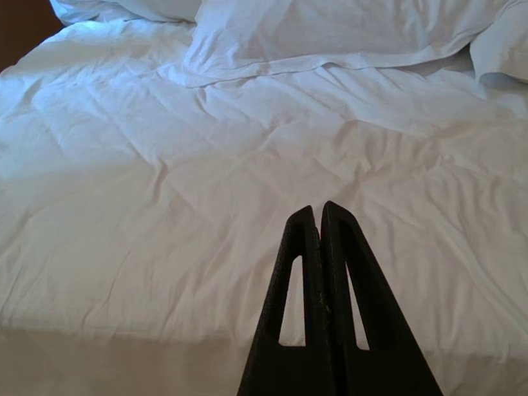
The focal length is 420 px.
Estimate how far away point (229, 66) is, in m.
0.95
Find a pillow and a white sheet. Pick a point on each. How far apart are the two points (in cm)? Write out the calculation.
Pillow: pixel (268, 36), depth: about 93.0 cm
White sheet: pixel (82, 207), depth: about 61.8 cm
Difference across the image: about 48.3 cm
Depth difference = 93.0 - 61.8 = 31.2 cm
Straight-line distance = sqrt(difference across the image^2 + depth difference^2) = sqrt(48.3^2 + 31.2^2) = 57.5 cm
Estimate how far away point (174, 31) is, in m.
1.15
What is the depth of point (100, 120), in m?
0.80
